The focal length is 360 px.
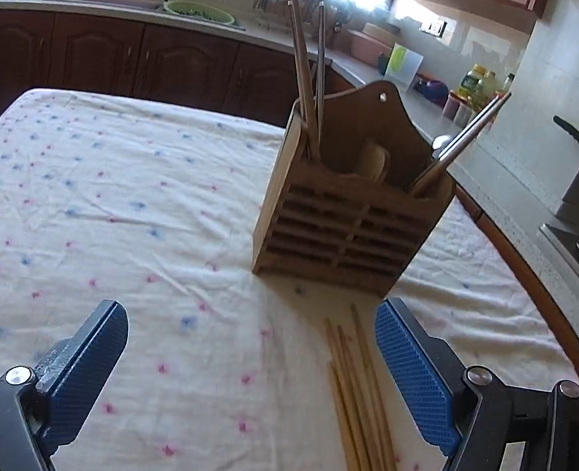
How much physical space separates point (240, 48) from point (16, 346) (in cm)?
123.5

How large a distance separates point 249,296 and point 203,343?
6.4 cm

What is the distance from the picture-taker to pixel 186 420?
195mm

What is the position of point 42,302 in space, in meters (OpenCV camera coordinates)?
(-0.173, 0.052, 0.208)

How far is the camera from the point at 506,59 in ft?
3.50

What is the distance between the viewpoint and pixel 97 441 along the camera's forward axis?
0.16 m

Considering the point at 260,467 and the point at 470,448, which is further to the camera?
the point at 260,467

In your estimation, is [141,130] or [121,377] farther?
[141,130]

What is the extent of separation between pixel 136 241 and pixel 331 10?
5.362ft

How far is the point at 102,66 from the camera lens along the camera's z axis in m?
1.06

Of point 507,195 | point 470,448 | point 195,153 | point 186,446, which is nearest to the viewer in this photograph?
point 470,448

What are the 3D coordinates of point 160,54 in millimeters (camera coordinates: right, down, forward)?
(-448, -641, 1100)

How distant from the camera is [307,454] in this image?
204 mm

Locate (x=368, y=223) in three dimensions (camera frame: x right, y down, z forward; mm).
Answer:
(67, -9, 296)

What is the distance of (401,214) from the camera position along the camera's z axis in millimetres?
291

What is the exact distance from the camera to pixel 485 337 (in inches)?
14.05

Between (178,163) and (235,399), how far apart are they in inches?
11.45

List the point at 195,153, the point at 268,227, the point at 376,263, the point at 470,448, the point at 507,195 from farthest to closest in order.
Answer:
the point at 507,195 → the point at 195,153 → the point at 376,263 → the point at 268,227 → the point at 470,448

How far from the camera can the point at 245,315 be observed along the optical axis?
0.28 m

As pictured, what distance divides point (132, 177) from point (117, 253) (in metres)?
0.12

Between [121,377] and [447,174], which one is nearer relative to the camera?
[121,377]

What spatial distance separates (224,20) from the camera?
1.27m

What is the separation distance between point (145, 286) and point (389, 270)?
0.22m
